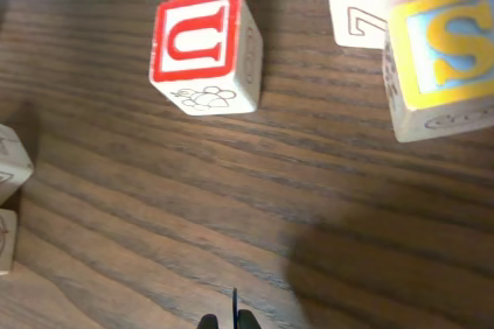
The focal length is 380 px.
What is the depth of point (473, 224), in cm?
11.4
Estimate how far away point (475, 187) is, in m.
0.12
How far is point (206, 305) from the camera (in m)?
0.14
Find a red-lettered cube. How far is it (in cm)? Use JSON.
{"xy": [206, 57], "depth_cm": 12.0}
